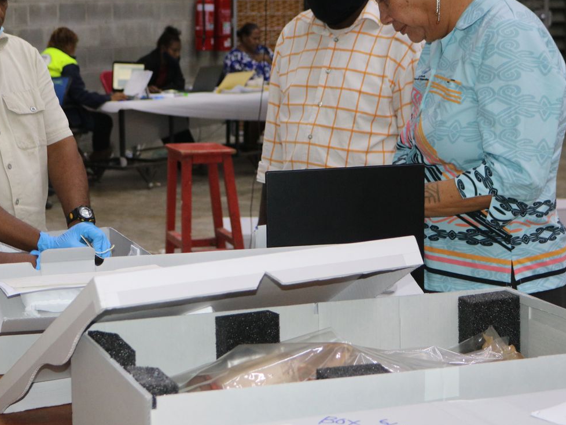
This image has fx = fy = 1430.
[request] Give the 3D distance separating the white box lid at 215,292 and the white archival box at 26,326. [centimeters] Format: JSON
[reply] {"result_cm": 55}
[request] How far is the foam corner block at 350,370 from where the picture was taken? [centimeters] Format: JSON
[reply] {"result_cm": 229}
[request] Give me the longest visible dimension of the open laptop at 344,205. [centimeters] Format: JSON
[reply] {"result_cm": 35}
